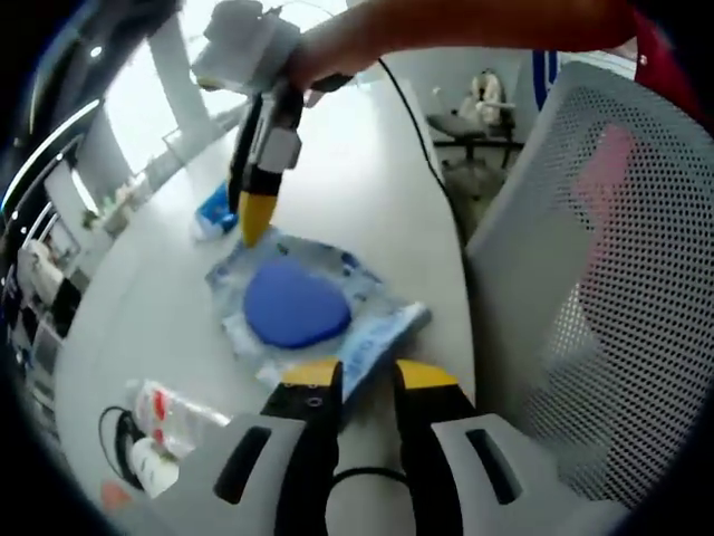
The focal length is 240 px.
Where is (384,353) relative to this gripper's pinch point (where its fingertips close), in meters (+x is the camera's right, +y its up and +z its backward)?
(0.013, -0.004, -0.010)

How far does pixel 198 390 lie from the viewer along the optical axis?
6.03 inches

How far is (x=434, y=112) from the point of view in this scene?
1460 millimetres

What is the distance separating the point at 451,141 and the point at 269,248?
202.9 centimetres

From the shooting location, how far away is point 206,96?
1.705 metres

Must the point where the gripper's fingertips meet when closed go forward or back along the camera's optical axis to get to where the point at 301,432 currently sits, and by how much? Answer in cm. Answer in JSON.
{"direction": "back", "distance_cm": 6.8}

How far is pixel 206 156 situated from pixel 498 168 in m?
1.874

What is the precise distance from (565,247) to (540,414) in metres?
0.097

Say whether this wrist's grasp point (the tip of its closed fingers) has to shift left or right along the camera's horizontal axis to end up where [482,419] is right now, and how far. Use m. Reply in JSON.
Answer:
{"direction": "right", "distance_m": 0.041}

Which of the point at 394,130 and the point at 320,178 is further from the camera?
the point at 394,130

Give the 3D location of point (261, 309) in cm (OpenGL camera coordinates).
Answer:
(-8.8, -4.0, -18.2)

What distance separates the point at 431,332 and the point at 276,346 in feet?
0.381

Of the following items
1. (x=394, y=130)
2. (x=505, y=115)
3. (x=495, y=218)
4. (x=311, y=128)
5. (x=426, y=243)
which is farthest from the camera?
(x=505, y=115)

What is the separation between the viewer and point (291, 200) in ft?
1.073

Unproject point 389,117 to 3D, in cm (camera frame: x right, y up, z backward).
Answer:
(6.0, 37.8, -53.6)

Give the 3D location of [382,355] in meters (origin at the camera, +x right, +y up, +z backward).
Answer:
(0.009, -0.055, -0.133)

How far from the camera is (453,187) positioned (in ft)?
4.635

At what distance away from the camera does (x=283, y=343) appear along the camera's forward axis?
160mm

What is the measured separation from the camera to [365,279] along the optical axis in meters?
0.196

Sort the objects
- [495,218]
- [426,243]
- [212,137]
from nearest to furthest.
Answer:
[495,218], [426,243], [212,137]

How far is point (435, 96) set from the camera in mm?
1372

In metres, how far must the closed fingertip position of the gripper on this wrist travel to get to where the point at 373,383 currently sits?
0.038

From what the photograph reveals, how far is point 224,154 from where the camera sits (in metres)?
0.714

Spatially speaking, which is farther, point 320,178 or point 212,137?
point 212,137

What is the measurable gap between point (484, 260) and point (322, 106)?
103.4cm

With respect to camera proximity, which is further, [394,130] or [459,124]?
[459,124]

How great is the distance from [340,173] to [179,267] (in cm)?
30.0
